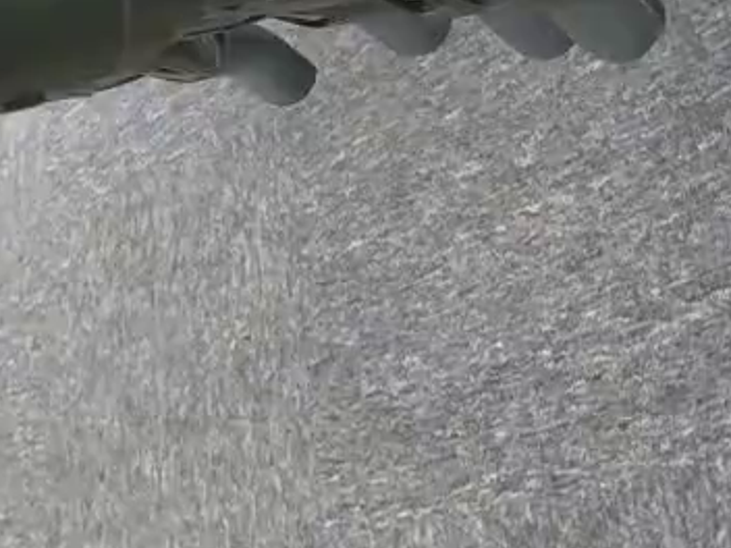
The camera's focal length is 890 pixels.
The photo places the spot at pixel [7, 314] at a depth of 1237 millimeters.
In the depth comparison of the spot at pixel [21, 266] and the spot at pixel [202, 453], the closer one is the spot at pixel [202, 453].
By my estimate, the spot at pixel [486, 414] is 667 millimeters from the camera.
